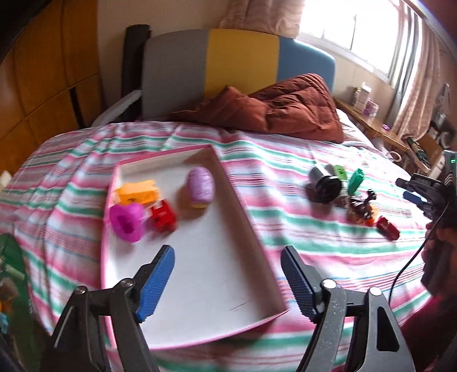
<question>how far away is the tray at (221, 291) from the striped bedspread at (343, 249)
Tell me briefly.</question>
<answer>About 20.2 centimeters.</answer>
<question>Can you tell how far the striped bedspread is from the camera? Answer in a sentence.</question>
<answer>That's 23.1 centimeters.</answer>
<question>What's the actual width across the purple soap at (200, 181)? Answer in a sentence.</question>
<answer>It measures about 4.1 centimeters.</answer>
